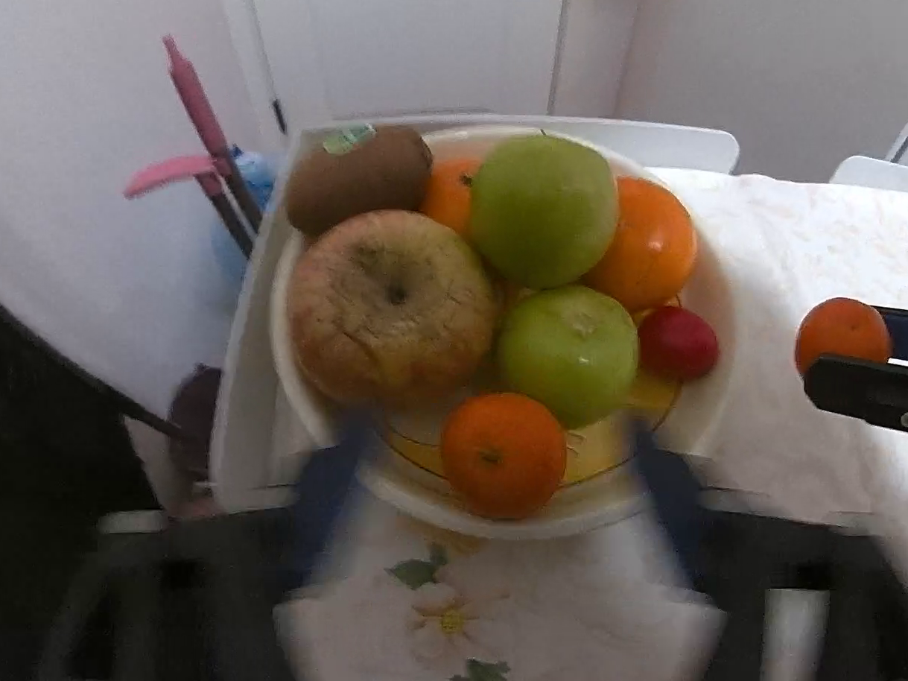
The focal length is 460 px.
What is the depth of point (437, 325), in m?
0.137
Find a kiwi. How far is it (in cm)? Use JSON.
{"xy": [368, 168], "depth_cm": 16.1}
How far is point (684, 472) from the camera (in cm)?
8.2
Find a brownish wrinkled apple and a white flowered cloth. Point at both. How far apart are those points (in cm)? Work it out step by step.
Brownish wrinkled apple: pixel (392, 305), depth ≈ 13.7 cm
White flowered cloth: pixel (471, 669), depth ≈ 12.3 cm
Offset across the image ≈ 13.3 cm
Depth offset = 13.7 - 12.3 = 1.4 cm
Total distance = √(offset across the image² + depth offset²) = √(13.3² + 1.4²) = 13.4 cm
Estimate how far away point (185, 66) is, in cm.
25.1
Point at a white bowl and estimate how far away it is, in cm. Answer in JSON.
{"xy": [587, 504], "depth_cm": 13.8}
